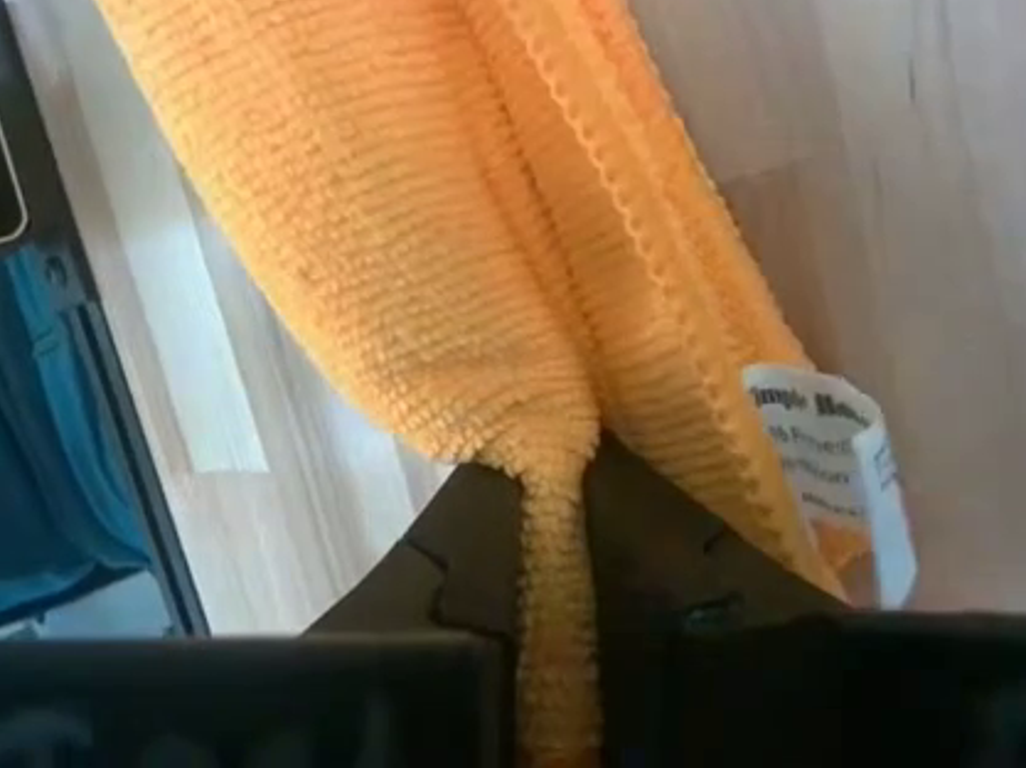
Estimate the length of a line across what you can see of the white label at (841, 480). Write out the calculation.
True span ~ 1.1 cm
Edge pixels: (798, 499), (894, 459)
Apparent span = sqrt((894 - 798)**2 + (499 - 459)**2) = 104 px
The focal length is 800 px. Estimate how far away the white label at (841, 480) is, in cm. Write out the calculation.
Distance from the camera = focal length * true span / apparent span = 800 * 1.1 / 104 = 8.5 cm
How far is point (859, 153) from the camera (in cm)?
7.9
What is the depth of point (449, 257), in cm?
9.5
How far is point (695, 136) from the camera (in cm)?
8.9
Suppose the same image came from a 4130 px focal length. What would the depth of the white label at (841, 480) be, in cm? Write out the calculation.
Distance from the camera = focal length * true span / apparent span = 4130 * 1.1 / 104 = 43.7 cm
